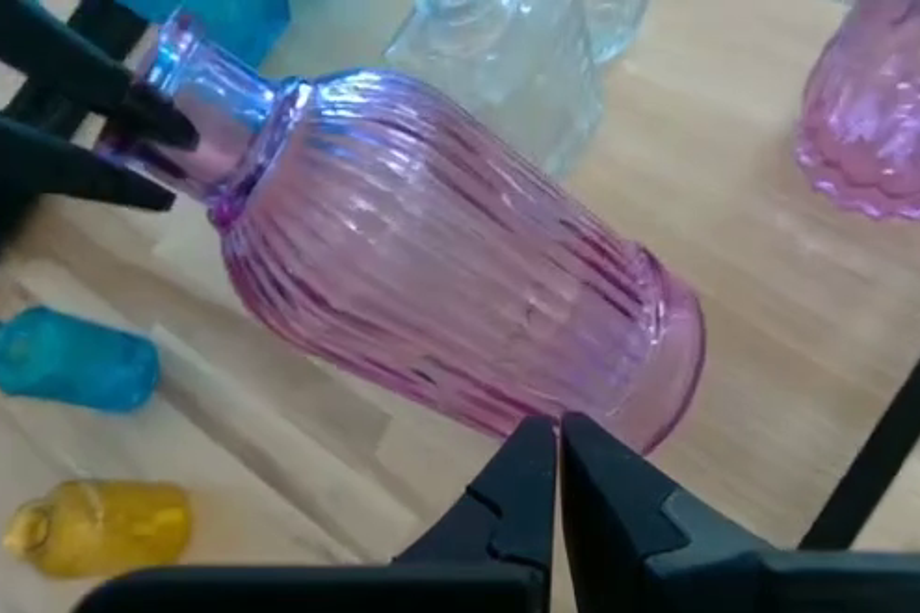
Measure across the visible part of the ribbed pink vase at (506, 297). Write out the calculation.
True size ≈ 11.7 cm
Edge pixels: (192, 119), (689, 400)
Apparent size = sqrt((689 - 192)^2 + (400 - 119)^2) = 571 px
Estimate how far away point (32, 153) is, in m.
0.09
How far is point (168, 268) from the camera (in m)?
0.50
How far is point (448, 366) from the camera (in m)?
0.12
